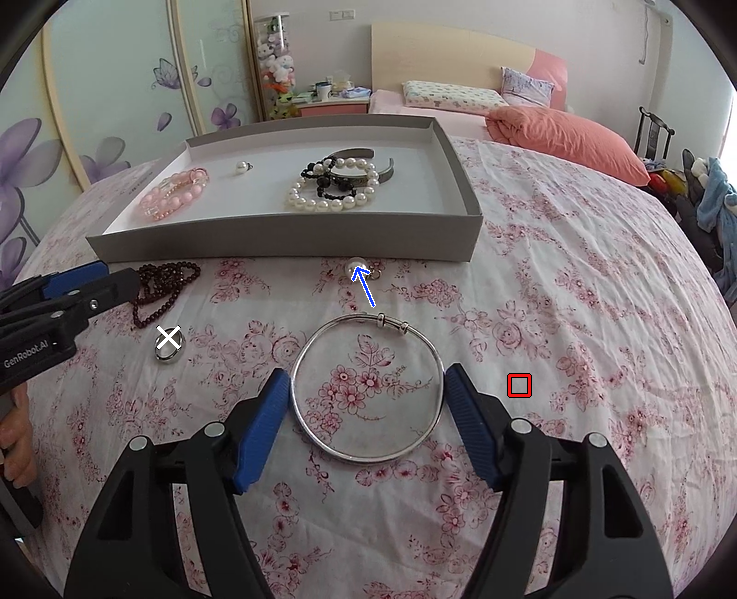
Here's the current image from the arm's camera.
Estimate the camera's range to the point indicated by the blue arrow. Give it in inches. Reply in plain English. 6.1 inches from the camera.
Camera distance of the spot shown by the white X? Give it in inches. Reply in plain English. It's roughly 5.3 inches from the lens.
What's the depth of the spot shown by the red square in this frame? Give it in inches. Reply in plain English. Around 4.6 inches.
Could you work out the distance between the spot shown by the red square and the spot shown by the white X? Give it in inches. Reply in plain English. Roughly 7.5 inches in a straight line.
